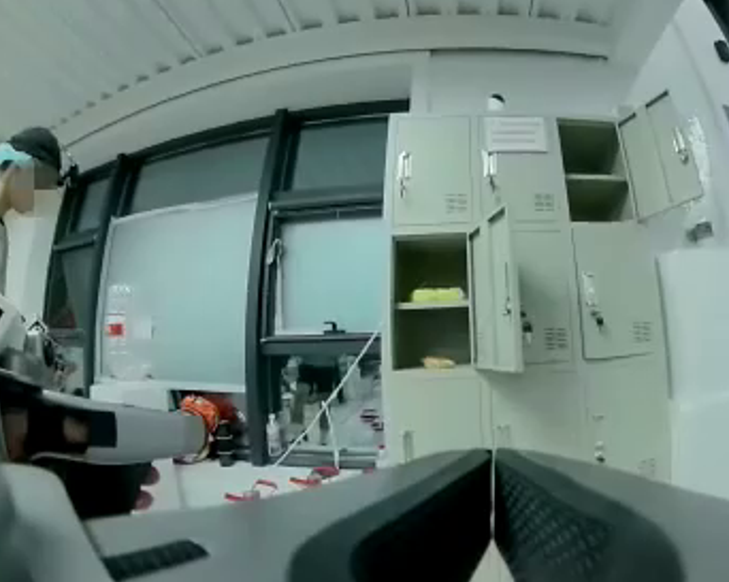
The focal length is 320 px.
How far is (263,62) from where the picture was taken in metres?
1.909

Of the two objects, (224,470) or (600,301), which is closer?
(600,301)

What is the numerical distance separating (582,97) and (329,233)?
167.3 centimetres

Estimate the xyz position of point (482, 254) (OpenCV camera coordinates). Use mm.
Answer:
(328, -105, 866)

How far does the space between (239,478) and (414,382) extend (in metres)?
1.258

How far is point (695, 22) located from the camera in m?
1.132

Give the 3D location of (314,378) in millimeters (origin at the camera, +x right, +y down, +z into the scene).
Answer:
(-315, 521, 2004)

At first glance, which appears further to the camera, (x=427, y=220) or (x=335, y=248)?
(x=335, y=248)

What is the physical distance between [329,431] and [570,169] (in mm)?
1986

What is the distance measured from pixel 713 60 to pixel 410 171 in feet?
8.253

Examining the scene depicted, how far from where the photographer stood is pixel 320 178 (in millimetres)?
2153

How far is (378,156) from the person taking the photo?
2.048 meters

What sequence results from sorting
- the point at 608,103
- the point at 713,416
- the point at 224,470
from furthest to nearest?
the point at 224,470, the point at 608,103, the point at 713,416

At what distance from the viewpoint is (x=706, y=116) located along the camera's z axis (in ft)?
3.452

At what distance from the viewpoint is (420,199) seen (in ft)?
3.352

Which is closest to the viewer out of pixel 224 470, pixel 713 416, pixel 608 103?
pixel 713 416

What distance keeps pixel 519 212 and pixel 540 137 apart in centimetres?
31.2

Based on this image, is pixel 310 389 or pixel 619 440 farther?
pixel 310 389

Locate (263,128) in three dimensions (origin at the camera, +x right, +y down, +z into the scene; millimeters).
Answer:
(-779, -1130, 2284)

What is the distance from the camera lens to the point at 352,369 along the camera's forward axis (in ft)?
6.491

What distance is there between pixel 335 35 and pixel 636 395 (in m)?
2.409

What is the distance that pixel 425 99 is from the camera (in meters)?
1.582

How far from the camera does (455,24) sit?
1539mm
